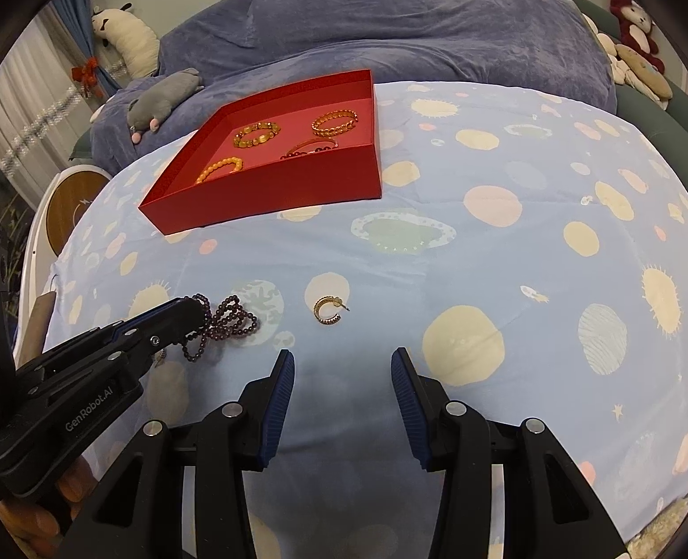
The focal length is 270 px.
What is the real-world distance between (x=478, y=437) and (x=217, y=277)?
0.204 meters

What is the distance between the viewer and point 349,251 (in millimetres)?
188

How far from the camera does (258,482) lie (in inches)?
4.59

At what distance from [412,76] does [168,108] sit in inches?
38.22

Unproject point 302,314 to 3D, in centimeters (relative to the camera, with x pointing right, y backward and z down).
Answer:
(-2.6, -16.9, 2.2)

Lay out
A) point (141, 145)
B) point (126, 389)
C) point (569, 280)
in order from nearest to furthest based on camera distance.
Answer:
point (126, 389)
point (569, 280)
point (141, 145)

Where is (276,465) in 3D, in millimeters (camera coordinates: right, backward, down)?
(-37, -121, 101)

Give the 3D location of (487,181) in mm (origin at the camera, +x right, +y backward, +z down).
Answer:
(121, -199, -83)

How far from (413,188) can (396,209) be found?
0.092ft

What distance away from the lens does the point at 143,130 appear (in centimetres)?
83.6

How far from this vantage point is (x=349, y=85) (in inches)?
12.59

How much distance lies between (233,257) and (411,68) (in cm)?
79.7

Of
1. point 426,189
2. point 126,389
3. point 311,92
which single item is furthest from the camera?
point 311,92

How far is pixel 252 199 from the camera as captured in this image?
0.215 meters

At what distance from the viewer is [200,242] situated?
234 mm

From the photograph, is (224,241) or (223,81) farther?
(223,81)

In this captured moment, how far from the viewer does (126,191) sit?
1.312 ft

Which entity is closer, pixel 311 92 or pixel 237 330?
pixel 237 330

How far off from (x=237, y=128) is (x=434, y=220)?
367 mm

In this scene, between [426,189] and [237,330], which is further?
[426,189]

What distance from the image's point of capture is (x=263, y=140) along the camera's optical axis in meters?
0.317

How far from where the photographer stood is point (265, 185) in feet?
0.667

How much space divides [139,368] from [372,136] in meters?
0.197
